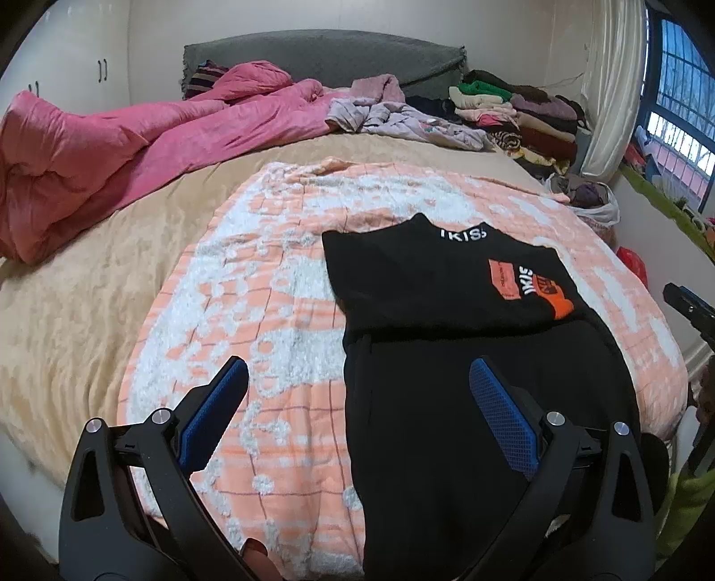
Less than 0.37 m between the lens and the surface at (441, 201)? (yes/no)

No

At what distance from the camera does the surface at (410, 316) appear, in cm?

~27.0 cm

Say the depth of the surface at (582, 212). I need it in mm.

~1165 mm

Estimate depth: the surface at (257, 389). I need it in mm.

~222 mm

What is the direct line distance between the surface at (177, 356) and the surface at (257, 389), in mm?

~100 mm

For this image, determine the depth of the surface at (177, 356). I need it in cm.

~23.5 cm

